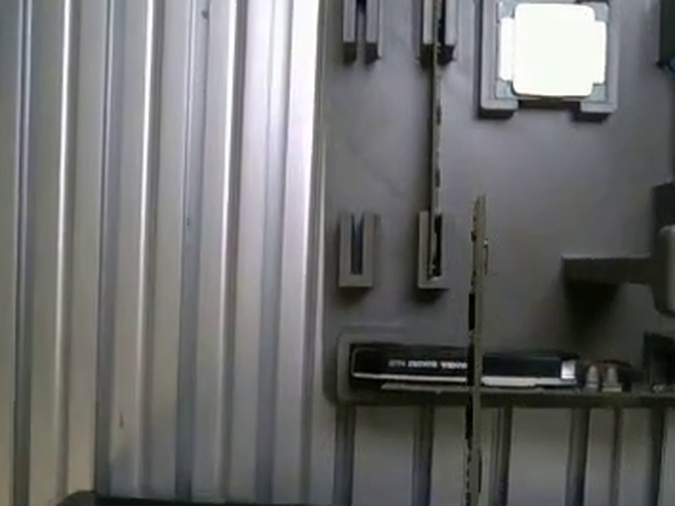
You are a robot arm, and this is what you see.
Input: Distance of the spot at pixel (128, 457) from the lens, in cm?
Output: about 37.5 centimeters
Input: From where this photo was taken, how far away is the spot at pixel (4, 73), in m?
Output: about 0.385 meters
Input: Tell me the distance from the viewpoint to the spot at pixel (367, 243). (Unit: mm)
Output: about 348 millimeters
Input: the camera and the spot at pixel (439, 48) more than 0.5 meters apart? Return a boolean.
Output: false
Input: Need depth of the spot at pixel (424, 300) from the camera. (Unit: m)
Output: about 0.364 meters
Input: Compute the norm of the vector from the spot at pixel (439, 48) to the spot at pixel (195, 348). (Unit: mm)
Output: about 186 millimeters
